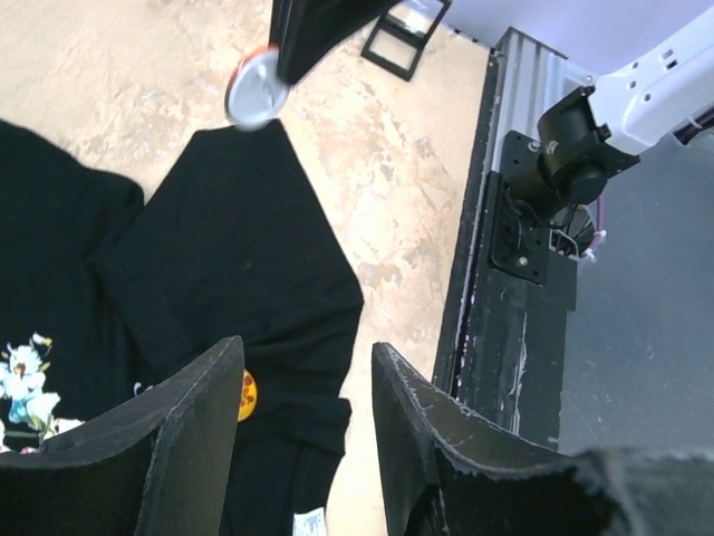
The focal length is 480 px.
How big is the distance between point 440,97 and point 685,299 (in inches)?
15.47

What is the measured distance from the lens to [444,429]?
8.1 cm

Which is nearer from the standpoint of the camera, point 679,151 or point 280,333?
point 280,333

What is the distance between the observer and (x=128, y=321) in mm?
364

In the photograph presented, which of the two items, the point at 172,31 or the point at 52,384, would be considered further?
the point at 172,31

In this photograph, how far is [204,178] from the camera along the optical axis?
0.445m

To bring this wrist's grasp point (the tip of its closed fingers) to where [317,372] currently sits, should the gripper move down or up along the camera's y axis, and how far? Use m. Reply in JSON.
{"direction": "down", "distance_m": 0.064}

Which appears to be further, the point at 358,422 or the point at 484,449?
the point at 358,422

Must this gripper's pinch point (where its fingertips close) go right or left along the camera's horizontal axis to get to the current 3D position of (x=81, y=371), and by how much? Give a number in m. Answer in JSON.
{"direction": "left", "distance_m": 0.192}

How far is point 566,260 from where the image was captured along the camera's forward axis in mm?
567

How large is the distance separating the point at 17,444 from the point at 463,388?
14.47 inches

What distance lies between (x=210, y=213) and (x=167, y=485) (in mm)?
381

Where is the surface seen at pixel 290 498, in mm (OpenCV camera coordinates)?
(-52, 178, 368)

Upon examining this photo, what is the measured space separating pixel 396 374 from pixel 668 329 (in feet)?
1.938

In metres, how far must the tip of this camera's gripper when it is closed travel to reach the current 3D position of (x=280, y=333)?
0.260

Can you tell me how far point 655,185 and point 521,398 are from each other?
40.2cm

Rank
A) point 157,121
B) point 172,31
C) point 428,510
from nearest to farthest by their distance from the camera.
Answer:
point 428,510 < point 157,121 < point 172,31

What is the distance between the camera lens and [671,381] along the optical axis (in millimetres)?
550

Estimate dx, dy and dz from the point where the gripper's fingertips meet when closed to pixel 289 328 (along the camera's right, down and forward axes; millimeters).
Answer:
(-42, 27, 259)

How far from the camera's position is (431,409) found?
0.091 m

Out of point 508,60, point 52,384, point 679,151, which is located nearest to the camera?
point 52,384

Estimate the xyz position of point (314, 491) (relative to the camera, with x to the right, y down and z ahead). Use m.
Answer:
(-0.035, 0.177, 0.377)

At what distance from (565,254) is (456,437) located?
0.544 meters

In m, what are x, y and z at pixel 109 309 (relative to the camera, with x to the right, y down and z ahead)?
(-0.196, 0.033, 0.369)

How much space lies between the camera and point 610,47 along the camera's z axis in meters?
0.698

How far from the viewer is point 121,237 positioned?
1.289 feet

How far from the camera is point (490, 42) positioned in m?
0.712
